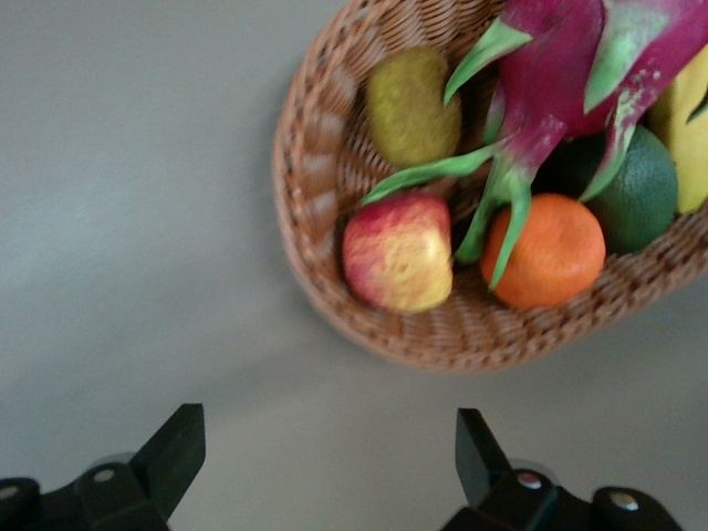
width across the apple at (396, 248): 60 mm
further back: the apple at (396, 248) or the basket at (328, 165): the basket
